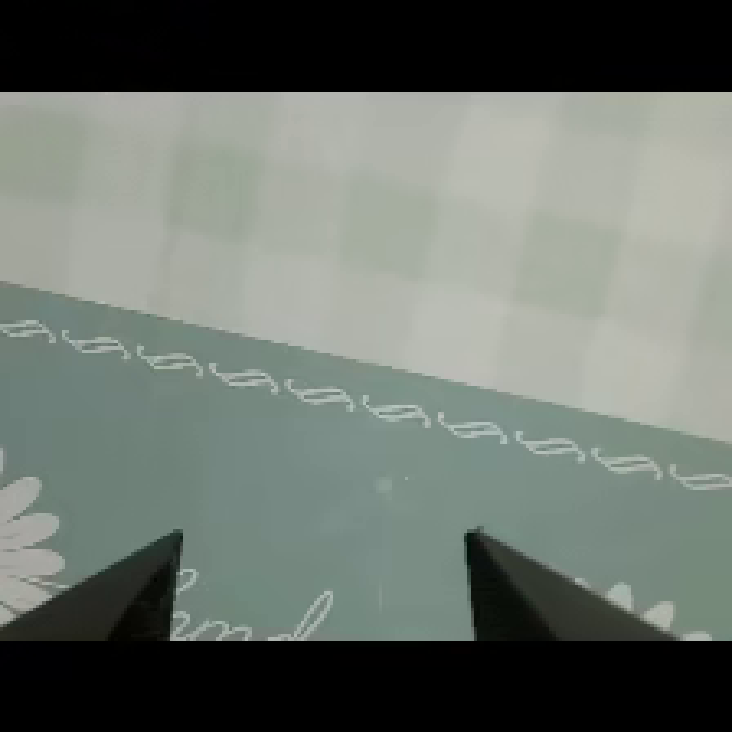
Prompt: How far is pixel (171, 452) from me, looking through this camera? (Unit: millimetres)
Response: Somewhere near 348 mm.

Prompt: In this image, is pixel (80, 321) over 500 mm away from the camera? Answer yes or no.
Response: No.

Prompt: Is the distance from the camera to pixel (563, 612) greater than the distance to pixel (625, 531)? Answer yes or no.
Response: No.

